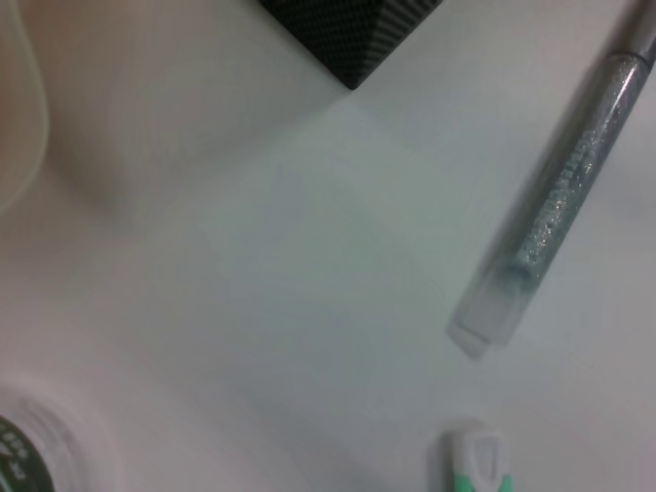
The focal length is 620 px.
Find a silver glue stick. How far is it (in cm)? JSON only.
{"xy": [559, 205], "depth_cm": 19.6}
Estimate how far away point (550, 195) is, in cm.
19.8
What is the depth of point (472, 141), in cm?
20.0
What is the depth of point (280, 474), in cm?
18.4
